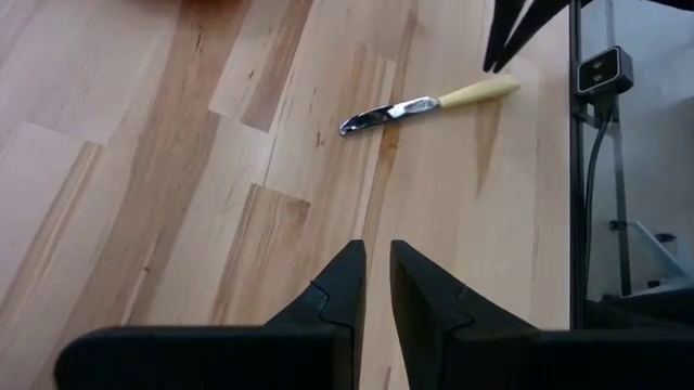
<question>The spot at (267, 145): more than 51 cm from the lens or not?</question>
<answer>no</answer>
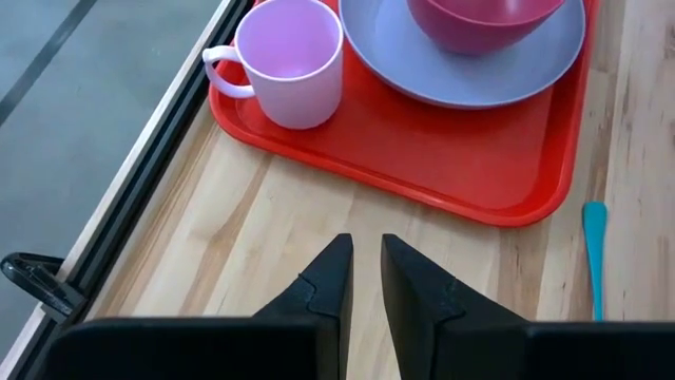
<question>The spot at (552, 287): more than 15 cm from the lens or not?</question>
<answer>yes</answer>
